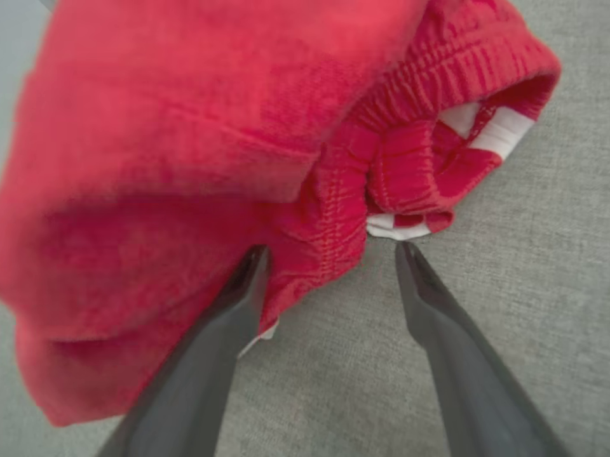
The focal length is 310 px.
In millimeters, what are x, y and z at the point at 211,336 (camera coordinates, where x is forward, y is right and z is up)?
(75, -22, -25)

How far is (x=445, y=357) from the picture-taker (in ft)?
0.227

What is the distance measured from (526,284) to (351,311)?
61 millimetres

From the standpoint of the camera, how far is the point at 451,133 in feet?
0.370

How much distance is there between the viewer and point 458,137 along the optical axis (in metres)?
0.114

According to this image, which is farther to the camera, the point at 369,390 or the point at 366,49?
the point at 369,390

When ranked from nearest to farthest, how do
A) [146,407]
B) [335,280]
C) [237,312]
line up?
[146,407], [237,312], [335,280]

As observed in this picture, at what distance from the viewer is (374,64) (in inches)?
2.72

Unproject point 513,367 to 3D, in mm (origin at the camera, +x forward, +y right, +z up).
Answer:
(94, 65, -44)

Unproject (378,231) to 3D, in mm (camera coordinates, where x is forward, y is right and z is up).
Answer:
(125, 30, -1)

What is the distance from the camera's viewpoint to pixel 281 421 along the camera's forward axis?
117 mm

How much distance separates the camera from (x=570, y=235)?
0.101 m

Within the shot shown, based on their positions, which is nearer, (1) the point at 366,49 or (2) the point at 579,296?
(1) the point at 366,49

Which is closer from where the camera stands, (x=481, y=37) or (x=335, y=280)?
(x=481, y=37)

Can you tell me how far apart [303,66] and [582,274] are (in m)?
0.107

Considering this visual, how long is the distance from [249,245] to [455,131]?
0.085 m

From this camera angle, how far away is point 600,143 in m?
0.109

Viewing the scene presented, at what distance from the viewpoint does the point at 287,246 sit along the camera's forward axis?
4.30 inches

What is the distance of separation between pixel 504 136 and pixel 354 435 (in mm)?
119

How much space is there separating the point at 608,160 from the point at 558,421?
92 mm

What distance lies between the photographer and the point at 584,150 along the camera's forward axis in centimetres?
11.1

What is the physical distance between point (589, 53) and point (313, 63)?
0.471 ft

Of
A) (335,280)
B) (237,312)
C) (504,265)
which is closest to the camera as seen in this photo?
(237,312)
